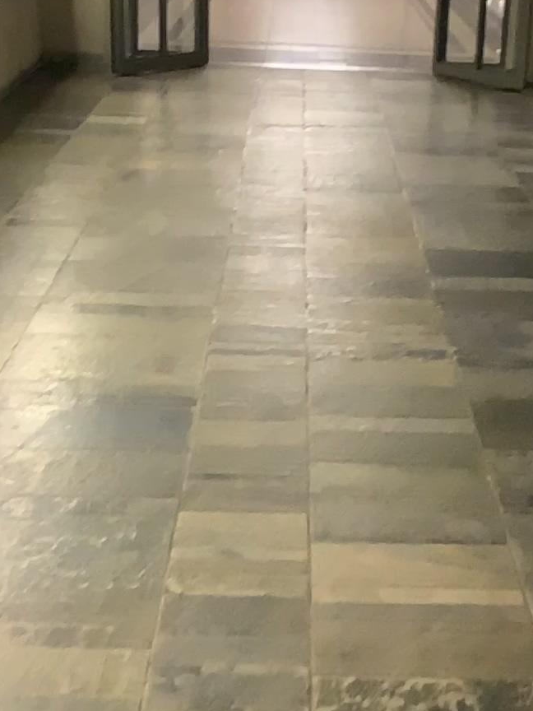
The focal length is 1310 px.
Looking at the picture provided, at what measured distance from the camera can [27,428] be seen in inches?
138

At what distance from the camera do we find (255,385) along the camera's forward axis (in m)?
3.82

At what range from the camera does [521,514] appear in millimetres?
3119

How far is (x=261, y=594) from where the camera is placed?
9.10 feet

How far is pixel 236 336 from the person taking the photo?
4185mm

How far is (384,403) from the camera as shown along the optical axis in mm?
3713

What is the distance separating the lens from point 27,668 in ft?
8.29

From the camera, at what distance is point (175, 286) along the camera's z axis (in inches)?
182
